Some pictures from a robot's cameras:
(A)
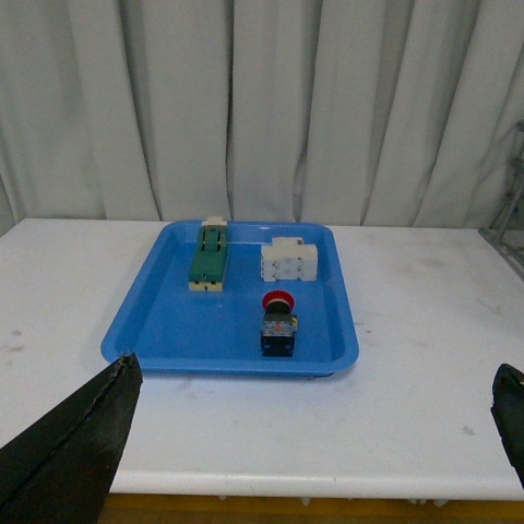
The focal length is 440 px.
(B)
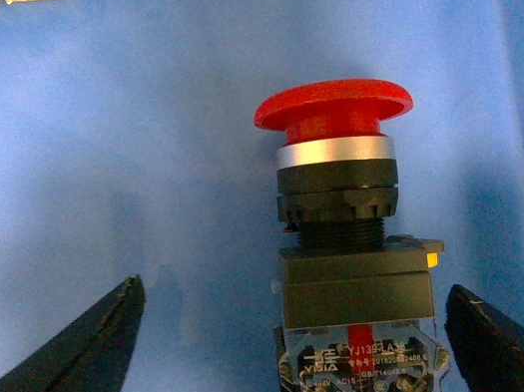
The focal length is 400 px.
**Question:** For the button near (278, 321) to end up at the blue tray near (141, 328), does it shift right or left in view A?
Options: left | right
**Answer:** left

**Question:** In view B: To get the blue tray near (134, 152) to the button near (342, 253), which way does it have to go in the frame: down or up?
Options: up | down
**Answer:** down

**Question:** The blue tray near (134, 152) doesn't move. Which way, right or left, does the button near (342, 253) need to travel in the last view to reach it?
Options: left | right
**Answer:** left

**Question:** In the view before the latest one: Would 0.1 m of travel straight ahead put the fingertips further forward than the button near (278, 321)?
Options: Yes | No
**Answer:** No

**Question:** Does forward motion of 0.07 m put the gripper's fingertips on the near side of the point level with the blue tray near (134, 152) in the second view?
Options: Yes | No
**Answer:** No

